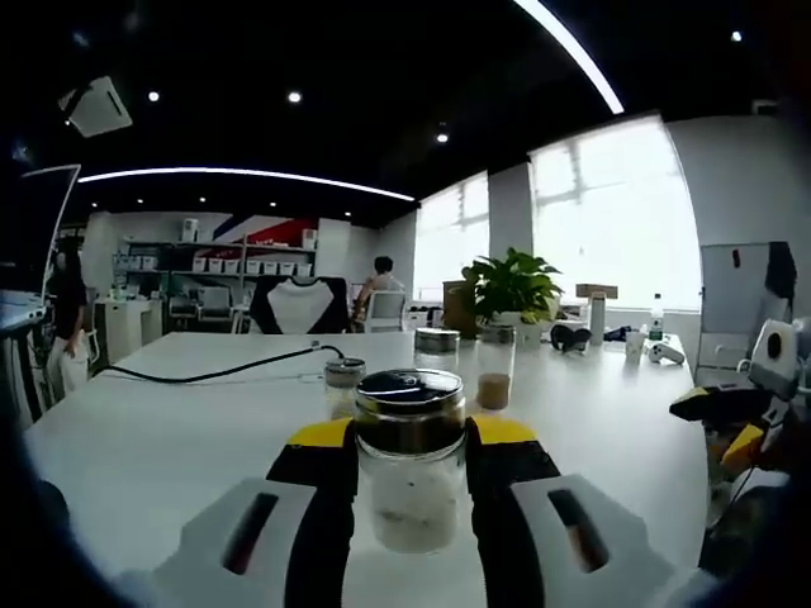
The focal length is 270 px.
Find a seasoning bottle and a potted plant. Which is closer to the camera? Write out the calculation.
Seasoning bottle: at (497, 341), depth ≈ 36.1 cm
Potted plant: at (513, 290), depth ≈ 91.3 cm
Compare the depths: 36.1 < 91.3
Closer to the camera: seasoning bottle
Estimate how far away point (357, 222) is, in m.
5.331
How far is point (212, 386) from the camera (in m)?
0.332
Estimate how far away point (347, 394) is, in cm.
25.0
